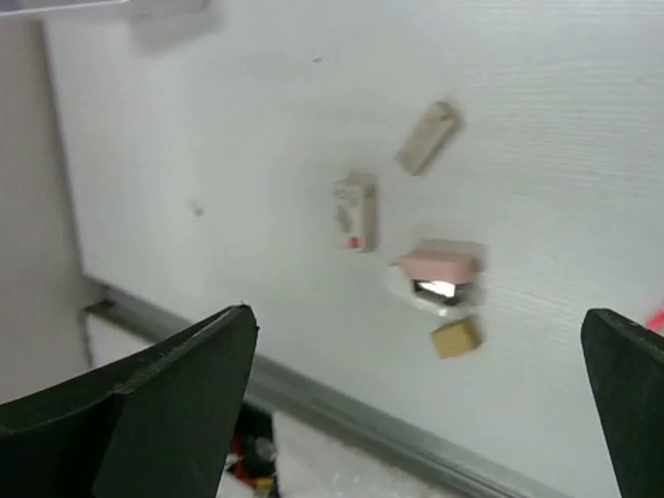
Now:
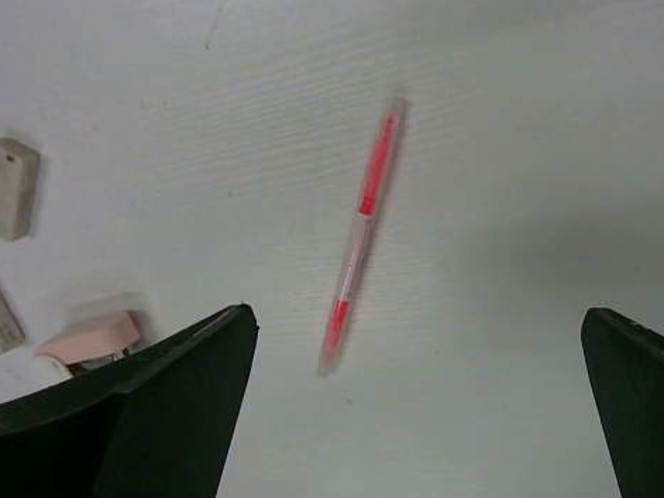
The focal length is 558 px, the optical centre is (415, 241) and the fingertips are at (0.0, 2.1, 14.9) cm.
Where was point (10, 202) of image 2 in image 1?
[426, 148]
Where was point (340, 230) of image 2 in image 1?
out of view
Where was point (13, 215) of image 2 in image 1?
[424, 157]
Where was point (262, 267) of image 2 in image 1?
[604, 260]
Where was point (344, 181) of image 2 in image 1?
out of view
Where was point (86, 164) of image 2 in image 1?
[494, 139]
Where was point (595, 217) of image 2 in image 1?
out of view
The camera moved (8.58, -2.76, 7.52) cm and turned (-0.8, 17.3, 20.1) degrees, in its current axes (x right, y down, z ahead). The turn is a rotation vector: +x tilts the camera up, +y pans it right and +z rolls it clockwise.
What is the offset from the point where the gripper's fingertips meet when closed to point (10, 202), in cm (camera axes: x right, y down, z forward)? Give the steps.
In image 1: (426, 148)
Lens distortion: small
Without the rotation = (426, 148) rotated by (0.8, -17.3, -20.1) degrees = (220, 168)
Parallax in x = 220 - 10 = 210 px
Pixels from centre = 220 - 415 = -195 px
Depth = (focal length × move right - pixels from centre × move ahead) / parallax = (558 × 8.58 - (-195) × 7.52) / 210 = (4787.64 - (-1466.4)) / 210 = 6254.04 / 210 = 29.8 cm
Right of the camera ≈ -22.0 cm
Down from the camera ≈ -2.1 cm
Offset = (right, down, depth) - fingertips = (-22.0, -2.1, 29.8) - (0.0, 2.1, 14.9) = (-22.0, -4.2, 14.9) cm
Would closing now pinch that exact spot? no
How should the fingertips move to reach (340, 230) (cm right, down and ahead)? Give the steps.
In image 1: out of view, so can't triangulate
Depth by eye ≈ 26.8 cm
Right of the camera = (x - centre x) × depth / focal length = (340 - 415) × 26.8 / 558 = -3.6 cm
Down from the camera = (y - centre y) × depth / focal length = (230 - 241) × 26.8 / 558 = -0.5 cm
Offset = (right, down, depth) - fingertips = (-3.6, -0.5, 26.8) - (0.0, 2.1, 14.9) = (-3.6, -2.6, 11.9) cm
Would closing now pinch that exact spot? no
